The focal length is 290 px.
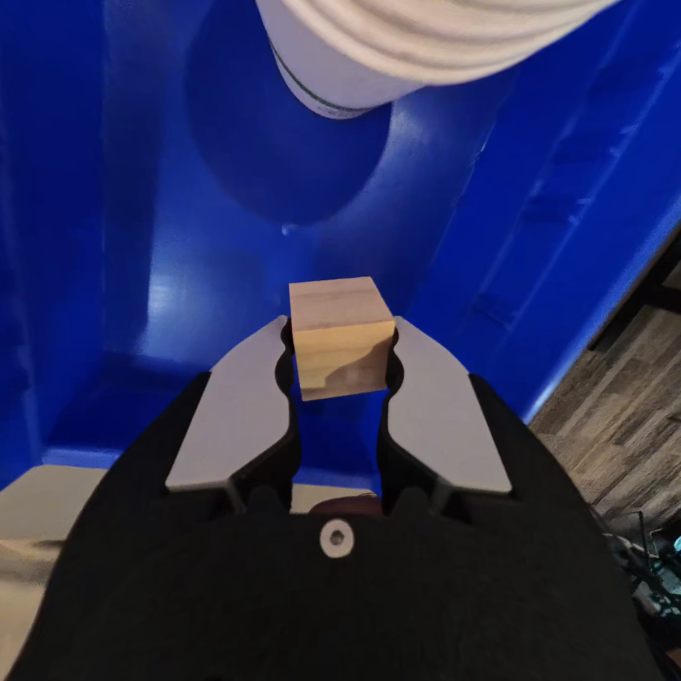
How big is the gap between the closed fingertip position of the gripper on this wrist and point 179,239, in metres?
0.101

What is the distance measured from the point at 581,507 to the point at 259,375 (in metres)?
0.084

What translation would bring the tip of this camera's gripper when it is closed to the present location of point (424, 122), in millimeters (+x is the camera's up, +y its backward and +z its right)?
(107, -8, 45)

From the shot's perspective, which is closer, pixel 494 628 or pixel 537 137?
pixel 494 628

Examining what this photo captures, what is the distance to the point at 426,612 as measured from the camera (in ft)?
0.136

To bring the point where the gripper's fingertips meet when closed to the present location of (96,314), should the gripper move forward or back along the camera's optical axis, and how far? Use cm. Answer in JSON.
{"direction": "forward", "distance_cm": 2.0}

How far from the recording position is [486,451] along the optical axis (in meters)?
0.068

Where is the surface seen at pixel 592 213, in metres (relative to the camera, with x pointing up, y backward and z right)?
(0.047, -0.106, 0.093)

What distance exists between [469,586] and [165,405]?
20.2 cm

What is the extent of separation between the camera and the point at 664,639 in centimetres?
196.2

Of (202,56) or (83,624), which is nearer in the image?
(83,624)

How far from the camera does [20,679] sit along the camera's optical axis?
38mm

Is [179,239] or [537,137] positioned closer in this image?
[537,137]

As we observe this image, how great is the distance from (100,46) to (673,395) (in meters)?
2.319

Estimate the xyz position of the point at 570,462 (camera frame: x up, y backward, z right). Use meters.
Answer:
(-0.691, -1.615, 1.298)

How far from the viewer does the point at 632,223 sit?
0.095 metres

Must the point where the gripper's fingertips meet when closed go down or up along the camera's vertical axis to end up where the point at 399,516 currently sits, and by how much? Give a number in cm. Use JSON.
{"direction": "down", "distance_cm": 4.3}

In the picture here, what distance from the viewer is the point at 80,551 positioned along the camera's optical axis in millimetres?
51

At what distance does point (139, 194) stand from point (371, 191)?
0.122 meters

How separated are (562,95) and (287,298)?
0.536 ft

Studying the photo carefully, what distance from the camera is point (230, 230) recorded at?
16.1cm

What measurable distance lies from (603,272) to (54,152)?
0.210 meters

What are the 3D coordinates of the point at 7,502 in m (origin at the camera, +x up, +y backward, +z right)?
(-0.125, -0.221, -0.258)

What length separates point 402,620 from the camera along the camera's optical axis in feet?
0.133

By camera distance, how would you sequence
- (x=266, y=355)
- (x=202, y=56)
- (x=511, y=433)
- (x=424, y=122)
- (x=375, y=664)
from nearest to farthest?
1. (x=375, y=664)
2. (x=511, y=433)
3. (x=266, y=355)
4. (x=202, y=56)
5. (x=424, y=122)

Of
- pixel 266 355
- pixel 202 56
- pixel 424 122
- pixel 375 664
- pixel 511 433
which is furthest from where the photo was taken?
pixel 424 122

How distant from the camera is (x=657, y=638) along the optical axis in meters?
1.995
